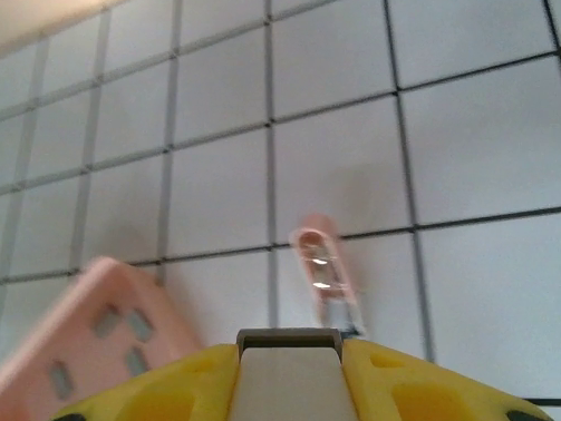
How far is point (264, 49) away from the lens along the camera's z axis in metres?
0.372

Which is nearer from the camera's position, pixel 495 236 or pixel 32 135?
pixel 495 236

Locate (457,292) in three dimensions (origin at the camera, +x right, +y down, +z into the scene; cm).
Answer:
(10.4, 4.8, 25.8)

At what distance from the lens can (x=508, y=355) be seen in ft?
0.782

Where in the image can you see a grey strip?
(287, 400)

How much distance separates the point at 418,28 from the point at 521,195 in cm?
14.2

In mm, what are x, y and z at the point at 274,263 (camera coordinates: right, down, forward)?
(-4, 37, 314)

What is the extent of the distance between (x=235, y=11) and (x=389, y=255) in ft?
0.872

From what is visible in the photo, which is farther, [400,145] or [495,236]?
[400,145]

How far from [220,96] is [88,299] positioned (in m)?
0.198

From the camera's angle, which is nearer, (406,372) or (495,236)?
(406,372)

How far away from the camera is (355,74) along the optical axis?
1.076 ft

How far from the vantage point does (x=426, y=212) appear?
0.912 ft

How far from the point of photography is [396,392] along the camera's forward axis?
0.069 m

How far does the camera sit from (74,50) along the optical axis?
49.3 cm

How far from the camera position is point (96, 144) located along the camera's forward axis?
0.432 metres

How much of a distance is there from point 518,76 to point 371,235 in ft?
0.449

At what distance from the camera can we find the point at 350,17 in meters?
0.343
